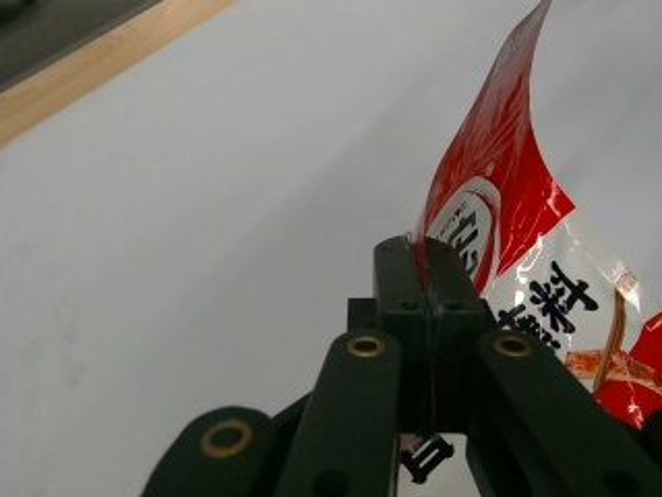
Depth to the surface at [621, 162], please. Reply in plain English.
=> Seen from the camera, the surface at [621, 162] lies at a depth of 26.1 cm.
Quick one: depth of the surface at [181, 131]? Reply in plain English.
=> In camera coordinates, the surface at [181, 131] has a depth of 31.5 cm.
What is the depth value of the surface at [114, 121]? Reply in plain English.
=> The z-distance from the camera to the surface at [114, 121] is 32.7 cm.
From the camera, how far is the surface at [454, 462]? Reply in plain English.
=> The distance from the camera to the surface at [454, 462] is 18.5 cm.
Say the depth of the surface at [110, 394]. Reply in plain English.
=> Along the camera's viewing axis, the surface at [110, 394] is 23.0 cm out.
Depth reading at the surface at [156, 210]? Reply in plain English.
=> The distance between the lens and the surface at [156, 210] is 28.4 cm.
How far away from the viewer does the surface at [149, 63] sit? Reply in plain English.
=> The surface at [149, 63] is at a depth of 35.5 cm.
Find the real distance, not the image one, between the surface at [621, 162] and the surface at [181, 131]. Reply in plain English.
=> Measured point to point, the surface at [621, 162] and the surface at [181, 131] are 28.6 cm apart.
